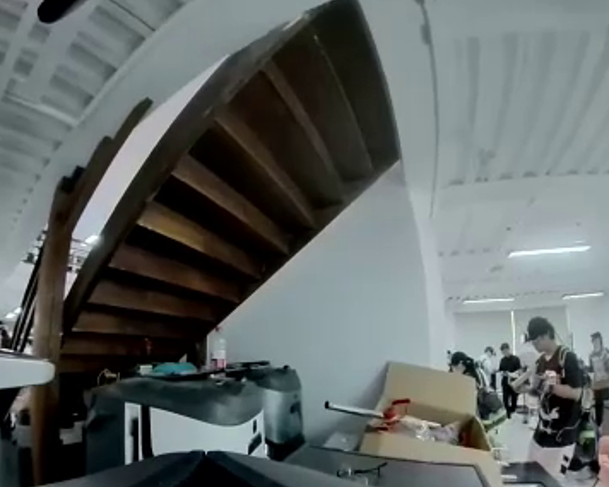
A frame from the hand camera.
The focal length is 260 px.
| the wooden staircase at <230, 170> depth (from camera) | 132 centimetres |
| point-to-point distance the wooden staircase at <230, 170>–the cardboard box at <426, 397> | 169 centimetres |
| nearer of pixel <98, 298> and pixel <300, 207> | Pixel <98, 298> |
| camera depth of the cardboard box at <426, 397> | 141 centimetres |
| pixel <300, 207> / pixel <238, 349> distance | 120 centimetres |
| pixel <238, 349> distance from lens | 193 centimetres |
